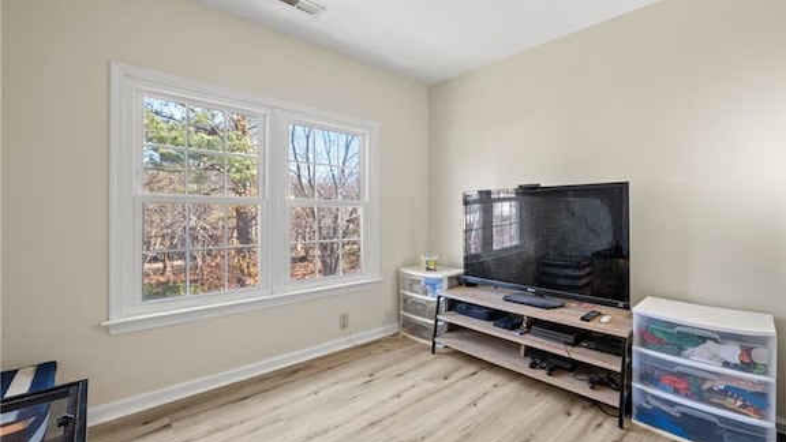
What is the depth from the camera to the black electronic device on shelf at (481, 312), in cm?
285.6
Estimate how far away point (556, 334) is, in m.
2.402
